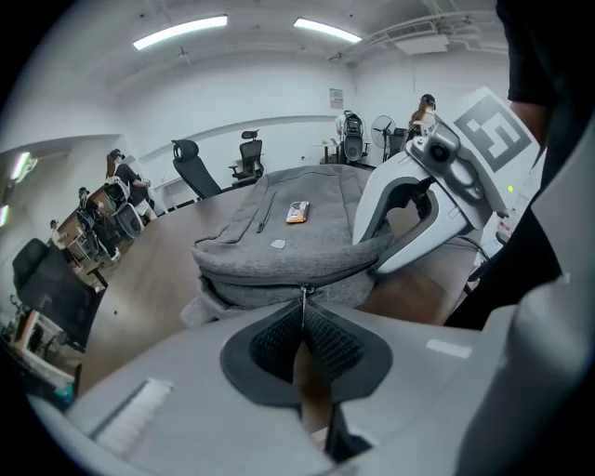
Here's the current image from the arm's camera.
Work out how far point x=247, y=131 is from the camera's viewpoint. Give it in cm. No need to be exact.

Roughly 188 centimetres.

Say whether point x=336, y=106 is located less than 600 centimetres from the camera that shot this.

yes

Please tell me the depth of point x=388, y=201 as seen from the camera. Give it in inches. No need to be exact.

I'd say 5 inches.

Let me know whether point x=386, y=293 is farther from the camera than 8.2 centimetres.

yes

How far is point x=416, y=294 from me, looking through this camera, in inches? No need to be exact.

About 7 inches from the camera.

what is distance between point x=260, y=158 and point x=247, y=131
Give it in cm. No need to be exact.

It comes to 107 centimetres.

